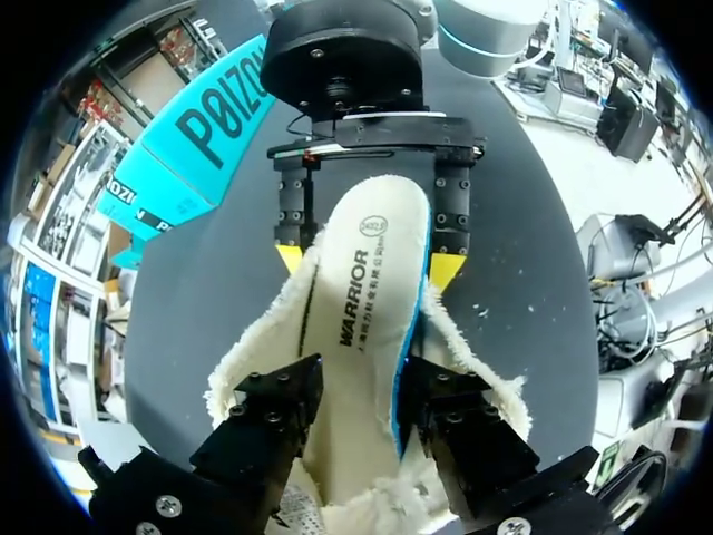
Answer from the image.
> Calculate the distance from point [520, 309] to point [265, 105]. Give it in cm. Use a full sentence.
The distance from point [520, 309] to point [265, 105] is 49 centimeters.
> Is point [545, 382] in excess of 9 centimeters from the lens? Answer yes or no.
yes
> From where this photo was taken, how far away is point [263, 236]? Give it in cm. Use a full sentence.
In camera coordinates, point [263, 236] has a depth of 22 centimeters.
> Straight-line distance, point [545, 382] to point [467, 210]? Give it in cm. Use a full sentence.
distance from point [545, 382] to point [467, 210] is roughly 13 centimeters
